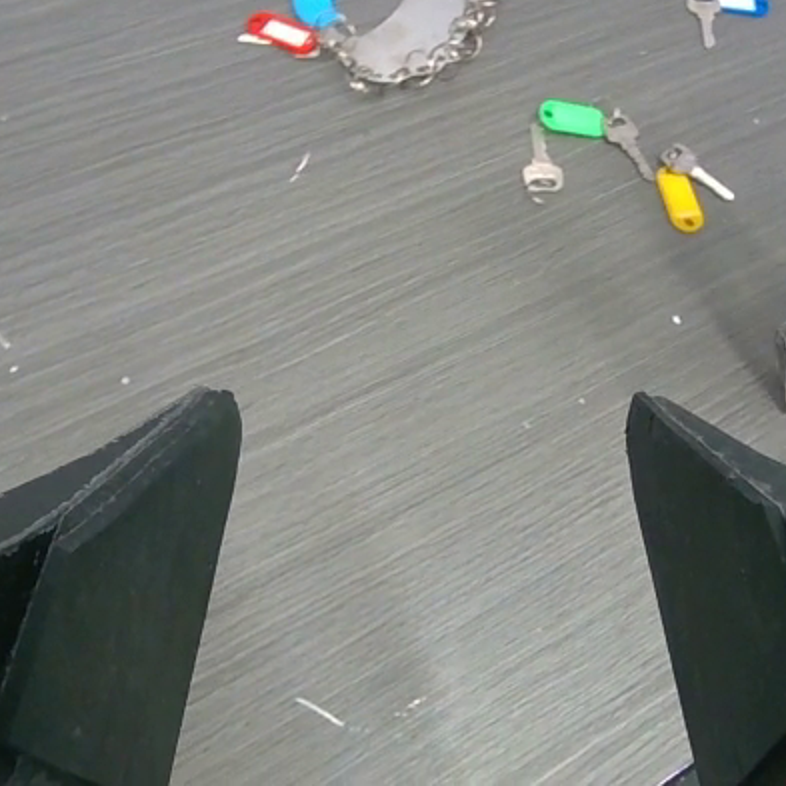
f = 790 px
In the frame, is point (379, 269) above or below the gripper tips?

Above.

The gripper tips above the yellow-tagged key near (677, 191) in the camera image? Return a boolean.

False.

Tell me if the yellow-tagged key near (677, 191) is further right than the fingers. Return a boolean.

True

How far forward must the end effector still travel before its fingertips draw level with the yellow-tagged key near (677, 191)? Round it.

Approx. 29 centimeters.

